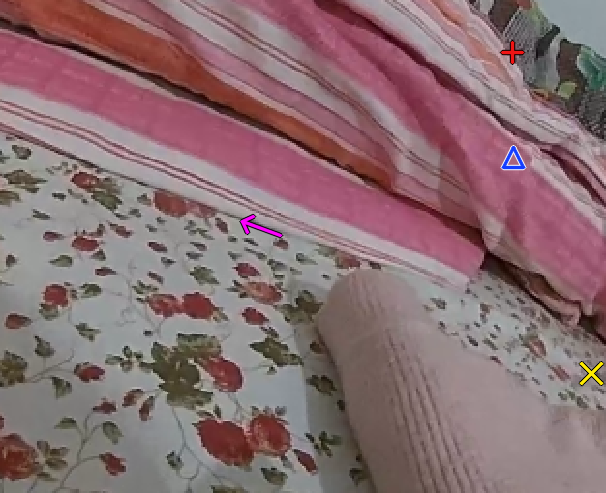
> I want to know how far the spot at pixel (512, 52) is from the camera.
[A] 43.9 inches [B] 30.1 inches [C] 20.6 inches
C
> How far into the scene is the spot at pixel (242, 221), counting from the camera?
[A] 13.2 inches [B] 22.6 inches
A
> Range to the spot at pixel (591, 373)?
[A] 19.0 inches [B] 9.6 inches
A
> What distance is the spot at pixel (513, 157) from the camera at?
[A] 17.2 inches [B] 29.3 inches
A
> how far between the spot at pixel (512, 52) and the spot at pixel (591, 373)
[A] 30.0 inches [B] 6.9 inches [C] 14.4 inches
C
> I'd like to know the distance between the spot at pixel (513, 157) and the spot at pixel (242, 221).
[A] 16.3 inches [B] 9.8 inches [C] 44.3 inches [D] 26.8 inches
B
